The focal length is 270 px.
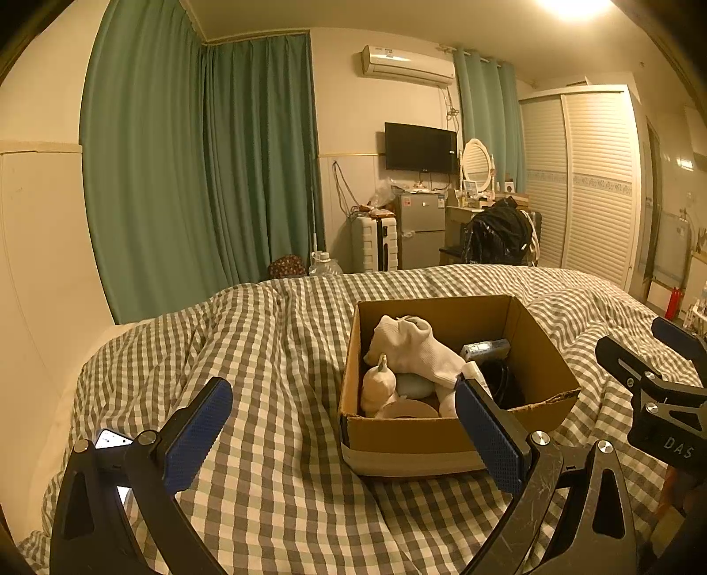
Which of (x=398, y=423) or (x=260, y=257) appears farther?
(x=260, y=257)

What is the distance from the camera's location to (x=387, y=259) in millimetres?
2004

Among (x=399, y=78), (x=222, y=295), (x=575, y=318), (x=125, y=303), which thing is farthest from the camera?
(x=399, y=78)

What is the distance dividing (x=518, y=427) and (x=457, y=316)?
11.11 inches

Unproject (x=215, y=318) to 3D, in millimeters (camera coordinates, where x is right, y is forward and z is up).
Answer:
(-203, 399, -24)

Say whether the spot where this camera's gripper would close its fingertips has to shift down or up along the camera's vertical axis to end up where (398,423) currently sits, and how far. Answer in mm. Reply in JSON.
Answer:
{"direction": "down", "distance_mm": 51}

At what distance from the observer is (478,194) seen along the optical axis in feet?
7.134

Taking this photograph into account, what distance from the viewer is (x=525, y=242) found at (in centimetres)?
127.5

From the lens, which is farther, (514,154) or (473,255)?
(514,154)

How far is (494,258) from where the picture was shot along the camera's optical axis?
1.375 metres

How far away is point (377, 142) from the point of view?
2.051 meters

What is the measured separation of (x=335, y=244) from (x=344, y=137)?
3.118 feet

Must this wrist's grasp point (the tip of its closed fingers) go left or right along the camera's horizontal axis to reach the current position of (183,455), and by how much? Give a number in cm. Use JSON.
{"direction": "left", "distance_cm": 4.9}

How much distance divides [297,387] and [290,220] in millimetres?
2187

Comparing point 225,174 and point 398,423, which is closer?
point 398,423

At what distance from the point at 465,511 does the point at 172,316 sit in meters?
0.595

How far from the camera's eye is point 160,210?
1.042m

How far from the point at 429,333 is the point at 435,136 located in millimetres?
2448

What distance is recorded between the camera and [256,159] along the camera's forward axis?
6.469 feet

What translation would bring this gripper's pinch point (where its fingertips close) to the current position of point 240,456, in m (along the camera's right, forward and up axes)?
(-0.080, 0.047, -0.085)

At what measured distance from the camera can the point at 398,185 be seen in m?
2.050

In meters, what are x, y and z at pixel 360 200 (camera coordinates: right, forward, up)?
(0.149, 2.214, 0.878)

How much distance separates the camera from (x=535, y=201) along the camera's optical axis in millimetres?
2284

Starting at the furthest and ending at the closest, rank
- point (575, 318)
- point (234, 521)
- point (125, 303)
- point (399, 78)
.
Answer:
point (399, 78), point (125, 303), point (575, 318), point (234, 521)

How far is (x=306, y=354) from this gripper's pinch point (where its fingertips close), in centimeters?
25.2

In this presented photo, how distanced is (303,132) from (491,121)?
6.283 ft

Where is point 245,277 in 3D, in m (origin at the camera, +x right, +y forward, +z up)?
(-0.868, 2.305, 0.224)
